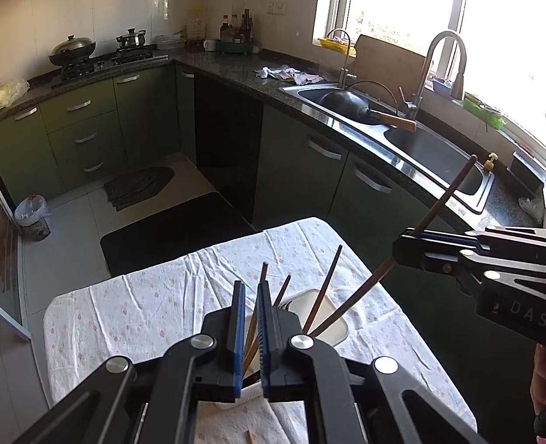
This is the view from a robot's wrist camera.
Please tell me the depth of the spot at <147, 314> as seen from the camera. 370 millimeters
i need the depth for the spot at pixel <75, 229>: 1310 millimeters
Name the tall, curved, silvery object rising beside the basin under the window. It is a kitchen faucet.
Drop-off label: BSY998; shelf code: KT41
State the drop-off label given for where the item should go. BSY998
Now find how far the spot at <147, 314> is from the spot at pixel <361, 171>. 633 millimeters
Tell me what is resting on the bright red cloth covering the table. The cloth covering the table is white, not red, and a white container holding long thin sticks rests on it.
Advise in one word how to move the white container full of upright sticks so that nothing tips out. Slowly
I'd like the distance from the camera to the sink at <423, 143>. 913 millimeters
